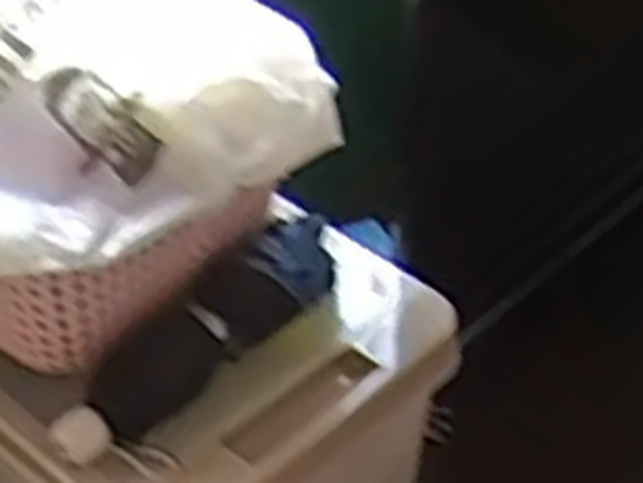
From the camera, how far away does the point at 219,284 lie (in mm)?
863

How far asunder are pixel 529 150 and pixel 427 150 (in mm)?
148

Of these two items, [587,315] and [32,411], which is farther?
[587,315]

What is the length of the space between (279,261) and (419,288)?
0.11 m

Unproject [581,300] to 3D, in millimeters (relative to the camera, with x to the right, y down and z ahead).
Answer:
(378, 86, 1925)

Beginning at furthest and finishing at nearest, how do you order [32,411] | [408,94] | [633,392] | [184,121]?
[633,392], [408,94], [32,411], [184,121]

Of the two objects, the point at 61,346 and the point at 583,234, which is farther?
the point at 583,234

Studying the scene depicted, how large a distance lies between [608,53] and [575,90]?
86 mm

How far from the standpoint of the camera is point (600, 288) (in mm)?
1903

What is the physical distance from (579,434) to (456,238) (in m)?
0.39

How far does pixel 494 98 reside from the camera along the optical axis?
1.76 metres

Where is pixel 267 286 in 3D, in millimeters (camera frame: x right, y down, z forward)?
(-35, 29, 876)

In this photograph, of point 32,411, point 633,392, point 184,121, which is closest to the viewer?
point 184,121

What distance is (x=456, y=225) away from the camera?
6.303 feet

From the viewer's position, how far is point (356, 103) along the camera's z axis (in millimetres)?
1862

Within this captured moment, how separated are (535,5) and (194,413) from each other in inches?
38.65

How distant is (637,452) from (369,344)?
3.805 feet

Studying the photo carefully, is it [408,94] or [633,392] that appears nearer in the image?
[408,94]

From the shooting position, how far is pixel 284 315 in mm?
882

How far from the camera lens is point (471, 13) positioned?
1.73 meters

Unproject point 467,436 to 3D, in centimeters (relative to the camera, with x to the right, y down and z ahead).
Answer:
(22.7, 30.3, 206.1)

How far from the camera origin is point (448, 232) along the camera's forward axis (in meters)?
1.94

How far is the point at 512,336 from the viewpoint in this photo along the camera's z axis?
78.02 inches
